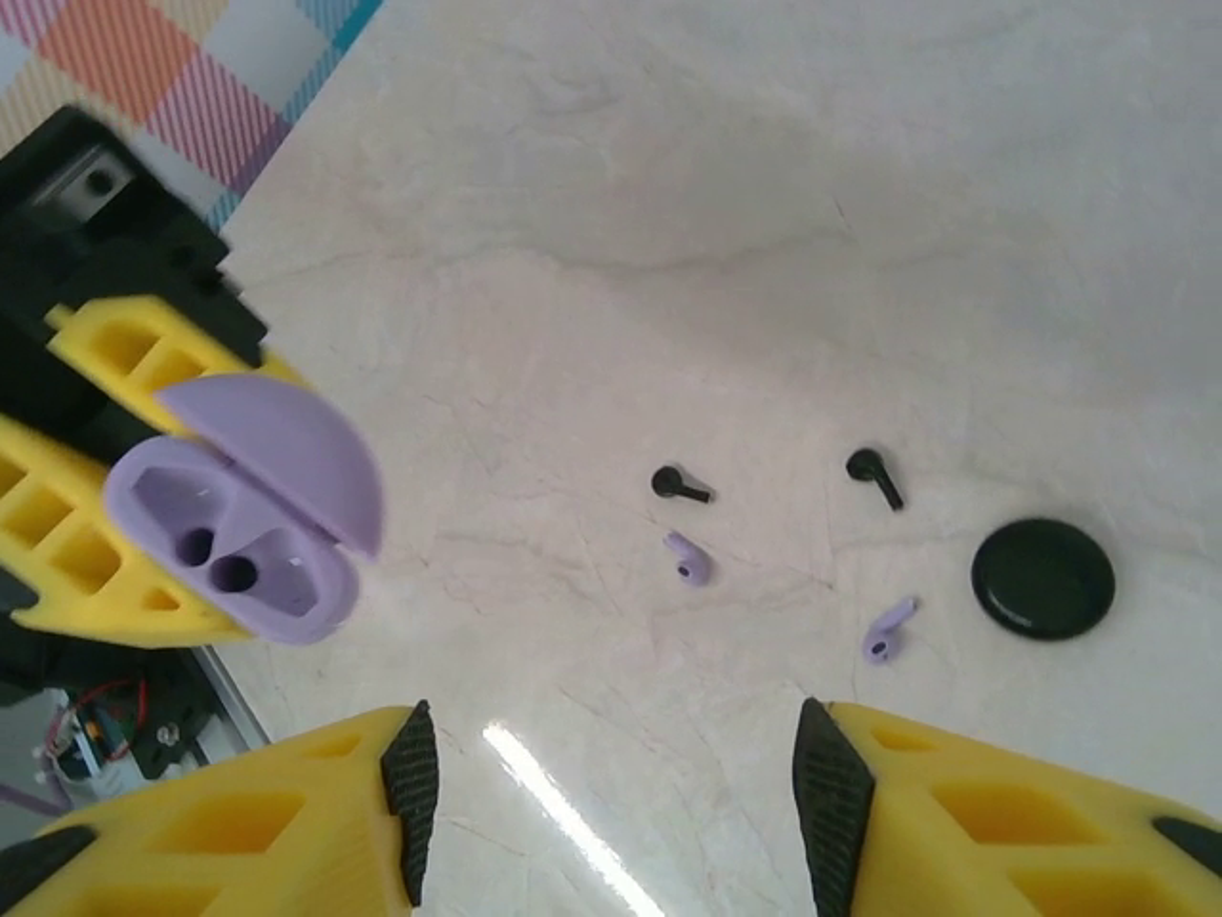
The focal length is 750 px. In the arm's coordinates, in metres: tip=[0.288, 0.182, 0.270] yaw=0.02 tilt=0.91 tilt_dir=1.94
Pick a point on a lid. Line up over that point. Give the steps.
Lid: pixel (1041, 574)
Going straight down, the gripper lands at: (866, 751)
Offset right in the picture: about 0.076 m
Offset up in the picture: about 0.064 m
Picture right, in the arm's axes = (cos(yaw), sin(yaw)) = (cos(0.02), sin(0.02)) = (1.000, 0.020)
Picture up, in the arm's axes = (-sin(yaw), cos(yaw)) = (-0.020, 1.000)
Move = offset right * picture right + offset up * picture up = 0.076 * (1.000, 0.020) + 0.064 * (-0.020, 1.000) = (0.075, 0.066) m
Target = tip + move = (0.288, 0.182) + (0.075, 0.066) = (0.363, 0.248) m
Distance to move = sqrt(0.075^2 + 0.066^2) = 0.100 m
Lined up already (within 0.02 m)? 0.100 >= 0.02, so no
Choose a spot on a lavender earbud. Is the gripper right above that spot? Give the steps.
Lavender earbud: pixel (694, 568)
Going straight down, the gripper lands at: (866, 751)
Offset right in the picture: about -0.069 m
Offset up in the picture: about 0.085 m
Picture right, in the arm's axes = (cos(yaw), sin(yaw)) = (cos(0.02), sin(0.02)) = (1.000, 0.020)
Picture up, in the arm's axes = (-sin(yaw), cos(yaw)) = (-0.020, 1.000)
Move = offset right * picture right + offset up * picture up = -0.069 * (1.000, 0.020) + 0.085 * (-0.020, 1.000) = (-0.071, 0.084) m
Target = tip + move = (0.288, 0.182) + (-0.071, 0.084) = (0.217, 0.266) m
Distance to move = sqrt((-0.071)^2 + 0.084^2) = 0.110 m
Lined up (within 0.02 m)? 0.110 >= 0.02, so no
